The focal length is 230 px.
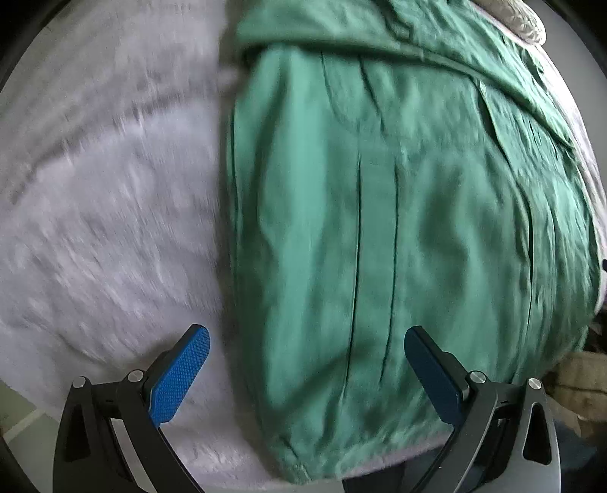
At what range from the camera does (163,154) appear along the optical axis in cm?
11.9

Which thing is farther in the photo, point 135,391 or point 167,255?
point 167,255

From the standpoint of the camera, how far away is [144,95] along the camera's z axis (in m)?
0.11

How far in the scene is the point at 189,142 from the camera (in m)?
0.12

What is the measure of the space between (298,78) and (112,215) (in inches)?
5.79

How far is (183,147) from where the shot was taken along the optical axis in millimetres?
122

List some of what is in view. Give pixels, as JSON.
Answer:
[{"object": "large green garment", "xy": [398, 227]}, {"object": "pale lilac bed cover", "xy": [106, 212]}]

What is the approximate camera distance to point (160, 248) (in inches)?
4.69

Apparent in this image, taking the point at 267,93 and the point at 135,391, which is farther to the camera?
the point at 267,93

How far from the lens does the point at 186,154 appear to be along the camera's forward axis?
0.12 meters

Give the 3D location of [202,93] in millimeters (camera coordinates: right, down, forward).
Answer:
(-69, -113, 123)

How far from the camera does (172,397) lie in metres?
0.07

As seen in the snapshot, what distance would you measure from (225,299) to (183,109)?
0.13 m

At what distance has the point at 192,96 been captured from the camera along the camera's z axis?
0.12 metres

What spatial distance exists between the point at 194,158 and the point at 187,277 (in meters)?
0.07

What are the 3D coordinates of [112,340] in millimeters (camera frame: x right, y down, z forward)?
(-124, 56, 108)

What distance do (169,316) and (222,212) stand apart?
0.231ft
